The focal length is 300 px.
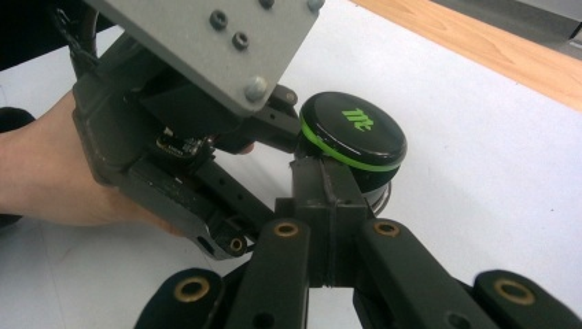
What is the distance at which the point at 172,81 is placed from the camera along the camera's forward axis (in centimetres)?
7.1

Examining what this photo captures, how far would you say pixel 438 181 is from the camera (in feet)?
0.71

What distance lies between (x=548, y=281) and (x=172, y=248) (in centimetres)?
23.5

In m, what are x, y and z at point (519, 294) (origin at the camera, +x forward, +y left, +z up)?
(0.064, -0.050, -0.028)

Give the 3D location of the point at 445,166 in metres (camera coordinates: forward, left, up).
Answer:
(0.222, -0.116, -0.002)

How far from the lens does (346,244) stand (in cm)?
9.4

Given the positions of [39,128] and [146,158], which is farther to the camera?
[39,128]

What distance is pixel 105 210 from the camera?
0.13 metres

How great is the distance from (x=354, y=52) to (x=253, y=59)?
10.64 inches

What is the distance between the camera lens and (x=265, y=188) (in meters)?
0.23

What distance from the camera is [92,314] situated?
18.6 centimetres

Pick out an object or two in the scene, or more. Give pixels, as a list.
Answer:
- black lid (353, 129)

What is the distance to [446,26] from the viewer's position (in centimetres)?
34.6

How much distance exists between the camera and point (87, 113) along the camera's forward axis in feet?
0.27

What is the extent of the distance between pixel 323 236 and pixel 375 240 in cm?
1.9

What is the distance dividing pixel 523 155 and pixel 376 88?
0.13 meters

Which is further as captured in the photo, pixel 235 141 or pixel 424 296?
pixel 235 141

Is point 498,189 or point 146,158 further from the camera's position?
point 498,189
